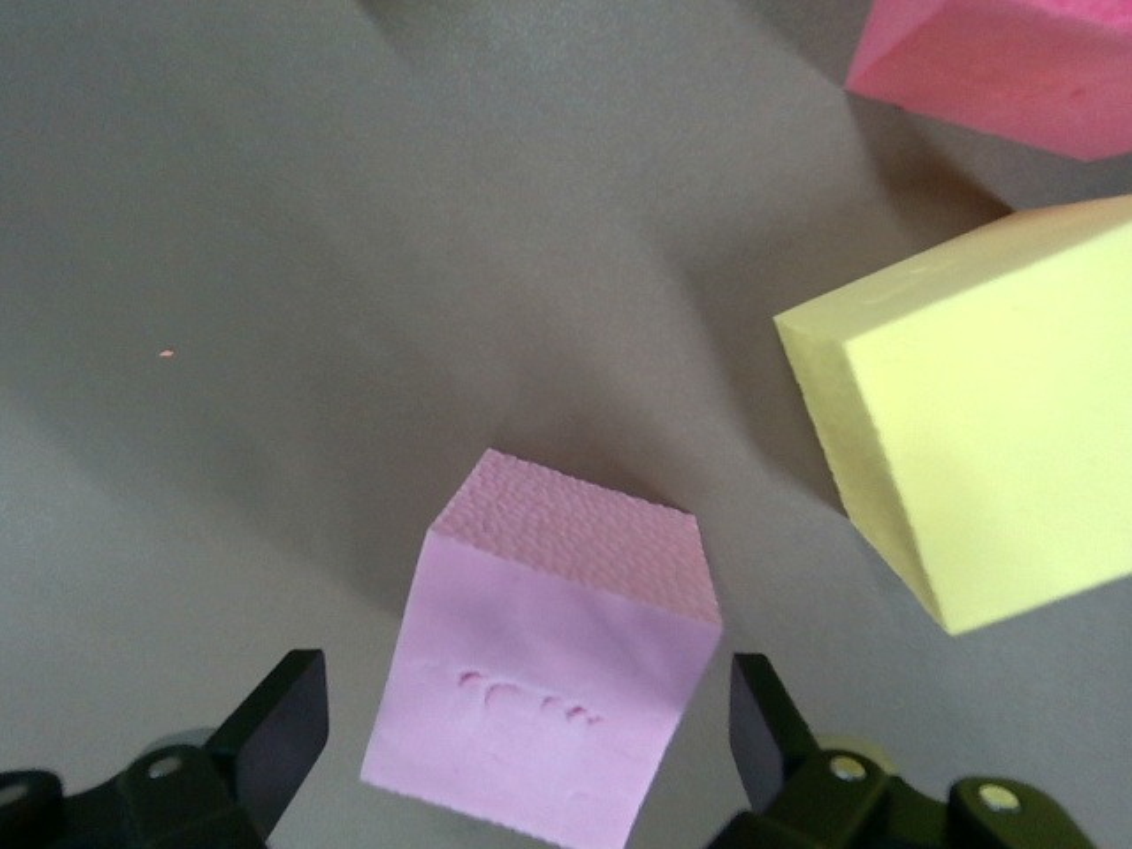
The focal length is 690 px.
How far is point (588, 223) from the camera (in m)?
0.172
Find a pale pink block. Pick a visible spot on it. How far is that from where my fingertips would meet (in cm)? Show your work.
Where the fingertips would meet: at (528, 691), depth ≈ 16.4 cm
Pale pink block: at (556, 644), depth ≈ 13.6 cm
Ahead = object depth - fingertip depth = 13.6 - 16.4 = -2.8 cm
Right of the fingertips ≈ 0.7 cm
Down from the fingertips ≈ -2.0 cm
Total distance = √(ahead² + right² + down²) = √((-2.8)² + 0.7² + (-2.0)²) = 3.5 cm
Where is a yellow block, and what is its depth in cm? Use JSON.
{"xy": [964, 372], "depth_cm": 11.4}
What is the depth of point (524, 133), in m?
0.168
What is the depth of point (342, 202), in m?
0.176
